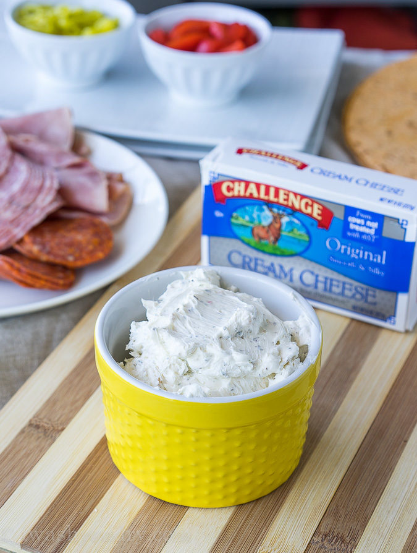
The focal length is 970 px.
What's the length of the vector from the pepperoni slice near 67,242 to the point at 282,50? (Unit: cm) Round it. Leave out the unit.
28
Can you measure the yellow ramekin near 204,426 to the point at 206,278? (Unit: cm) Round it. Leave out the unit.
7
Camera distance of the yellow ramekin? (Unit: cm) Round it. Leave out the unit.
38
Compare the depth of the pepperoni slice near 67,242 and the point at 282,50; which is closer to the camera?
pepperoni slice near 67,242
Which is closer: the point at 226,363, the point at 231,205?
point at 226,363
Let me know the depth of the point at 206,278. (Unit: cm) Round it. Leave out the unit.
43
